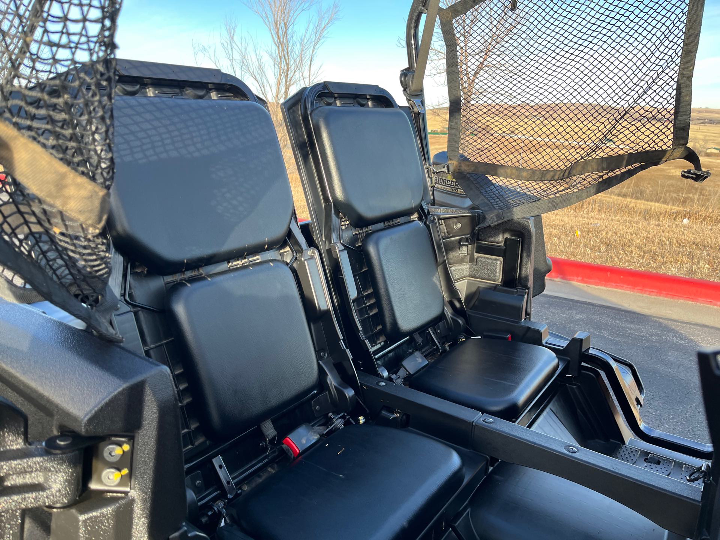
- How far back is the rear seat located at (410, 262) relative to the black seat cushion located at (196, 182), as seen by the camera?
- 52 cm
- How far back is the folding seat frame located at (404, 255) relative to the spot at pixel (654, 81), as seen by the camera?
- 40 cm
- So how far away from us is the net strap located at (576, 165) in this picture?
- 163 cm
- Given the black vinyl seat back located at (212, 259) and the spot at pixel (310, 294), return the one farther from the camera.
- the spot at pixel (310, 294)
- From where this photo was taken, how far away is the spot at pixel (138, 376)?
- 95 cm
